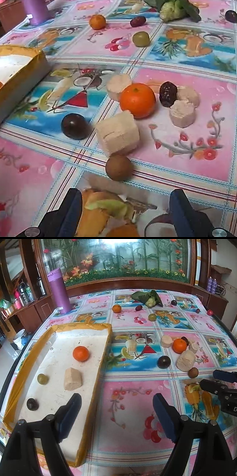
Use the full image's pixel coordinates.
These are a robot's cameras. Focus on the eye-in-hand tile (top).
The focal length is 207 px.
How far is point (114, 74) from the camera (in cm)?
25.5
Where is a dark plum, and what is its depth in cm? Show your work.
Location: (76, 126)
Edge pixels: (64, 116), (86, 138)
Size in pixels = √((86 − 64)² + (138 − 116)²) = 31 px
Real size ≈ 3.0 cm
Distance = focal length × real size ÷ size in pixels = 207 × 3.0 ÷ 31 = 20.0 cm
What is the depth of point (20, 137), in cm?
22.0
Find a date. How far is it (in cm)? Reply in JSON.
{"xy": [169, 94], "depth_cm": 19.9}
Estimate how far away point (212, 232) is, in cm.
7.3
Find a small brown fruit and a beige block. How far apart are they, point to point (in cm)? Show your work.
Small brown fruit: pixel (119, 167), depth ≈ 15.6 cm
Beige block: pixel (118, 134), depth ≈ 15.8 cm
Difference in the image plane ≈ 2.5 cm
Depth difference = 15.8 − 15.6 = 0.2 cm
Distance = √(difference in the image plane² + depth difference²) = √(2.5² + 0.2²) = 2.5 cm
